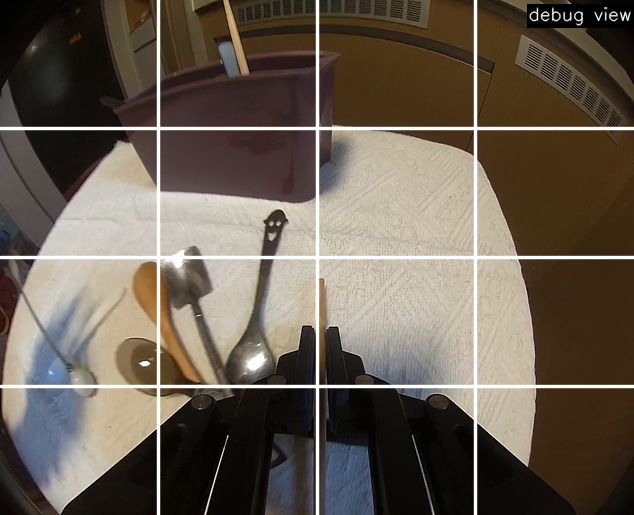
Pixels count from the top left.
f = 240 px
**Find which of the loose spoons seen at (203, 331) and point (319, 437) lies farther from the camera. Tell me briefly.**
The loose spoons seen at (203, 331).

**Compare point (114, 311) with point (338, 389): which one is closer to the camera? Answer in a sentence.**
Point (338, 389) is nearer the lens.

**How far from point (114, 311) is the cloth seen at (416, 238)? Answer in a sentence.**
It's about 244 millimetres.

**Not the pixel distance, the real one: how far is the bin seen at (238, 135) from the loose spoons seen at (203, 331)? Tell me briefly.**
Looks like 131 millimetres.

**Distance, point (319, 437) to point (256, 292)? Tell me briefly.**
Just about 94 millimetres.

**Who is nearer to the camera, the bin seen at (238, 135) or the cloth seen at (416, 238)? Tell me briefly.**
The bin, it seems.

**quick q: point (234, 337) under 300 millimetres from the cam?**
Yes.

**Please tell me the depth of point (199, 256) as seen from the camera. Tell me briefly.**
Close to 166 millimetres.

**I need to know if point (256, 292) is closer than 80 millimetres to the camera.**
No.

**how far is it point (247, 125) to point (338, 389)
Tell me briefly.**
Straight line: 155 millimetres.

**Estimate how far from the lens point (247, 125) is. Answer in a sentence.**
It's 134 millimetres away.

